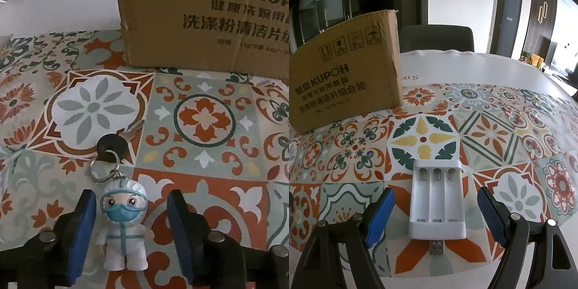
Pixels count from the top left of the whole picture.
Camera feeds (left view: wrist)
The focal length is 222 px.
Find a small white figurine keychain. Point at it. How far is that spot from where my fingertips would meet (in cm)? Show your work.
Where the fingertips would meet: at (130, 197), depth ≈ 13.1 cm
Small white figurine keychain: at (125, 228), depth ≈ 10.7 cm
Forward = object depth - fingertip depth = 10.7 - 13.1 = -2.4 cm
Right of the fingertips ≈ -0.3 cm
Down from the fingertips ≈ 1.0 cm
Total distance = √(forward² + right² + down²) = √((-2.4)² + (-0.3)² + 1.0²) = 2.6 cm
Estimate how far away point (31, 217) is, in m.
0.134
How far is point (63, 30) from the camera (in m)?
0.288
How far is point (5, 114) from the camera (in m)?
0.195
